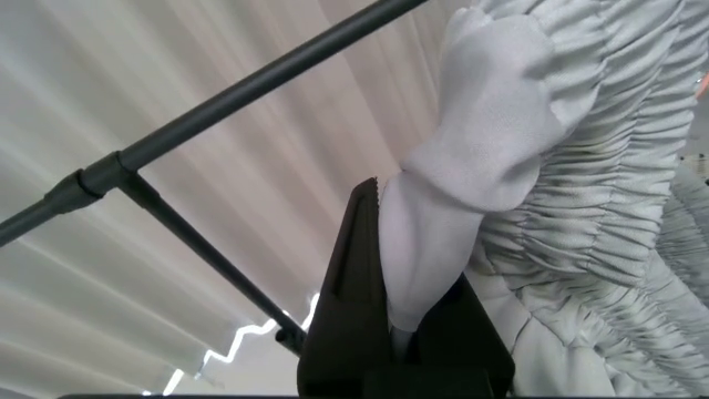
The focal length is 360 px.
How far is the spot at (306, 231) beyond the spot at (347, 39) as seen from the camera? Answer: 0.94 m.
Tell me if the spot at (215, 159) is beyond 0.5 m from the camera. (yes/no) Answer: Yes.
How far off is the spot at (232, 358) from whoever took this picture? Answer: 1.50 m.
In this picture, how far from the camera is the spot at (192, 353)? Answer: 1.44 m.
Estimate how far from the lens the spot at (222, 366) is. Answer: 1.49 m.
How far away does the spot at (167, 165) sit from the point where this was shot? Answer: 1.02 m.
The spot at (222, 366) is how far from the spot at (167, 165)? Answer: 0.93 m.
How far off is the spot at (306, 231) from the spot at (215, 159)? Answer: 0.42 m.
